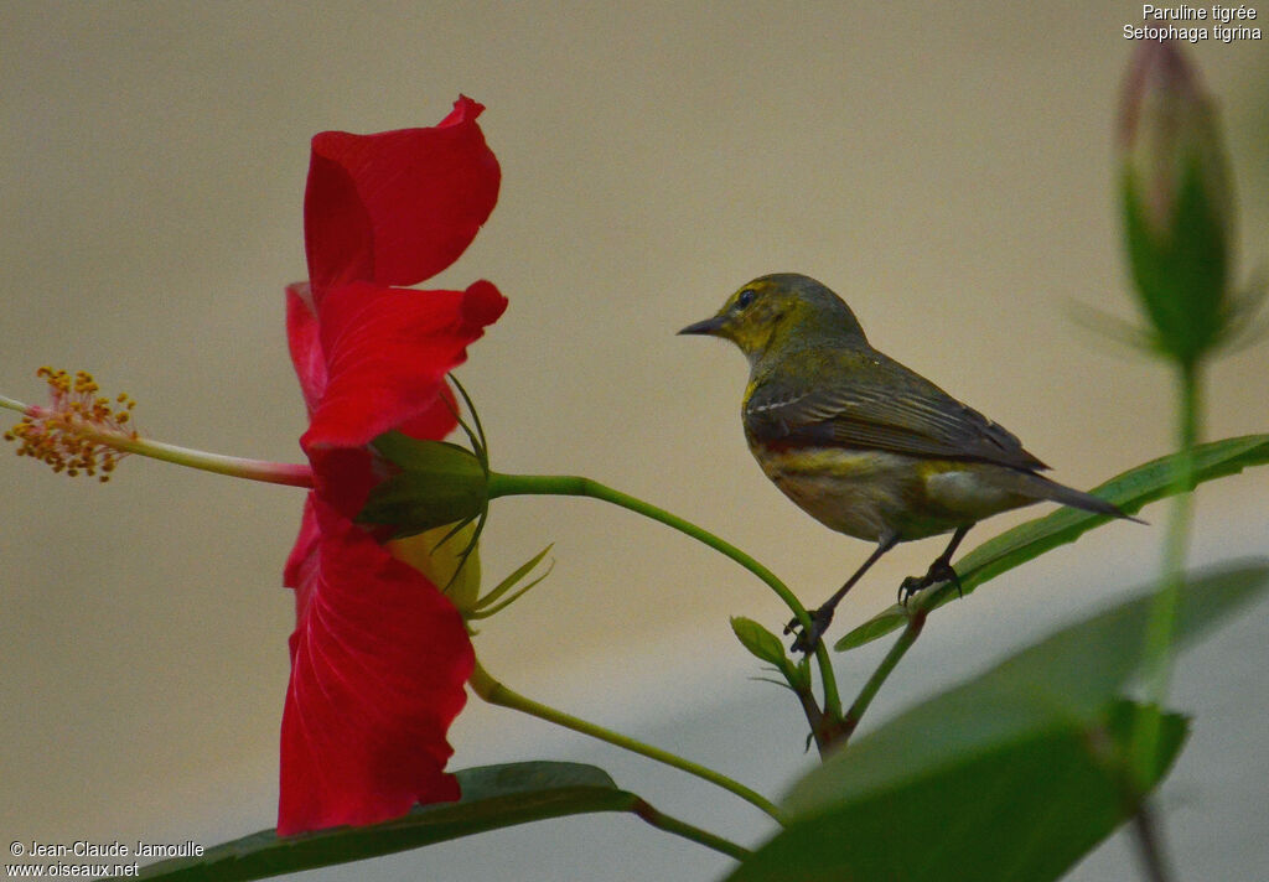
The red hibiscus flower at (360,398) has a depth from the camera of 48.0 cm.
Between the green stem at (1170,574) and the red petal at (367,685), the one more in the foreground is the green stem.
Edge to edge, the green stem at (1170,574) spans 0.4 cm.
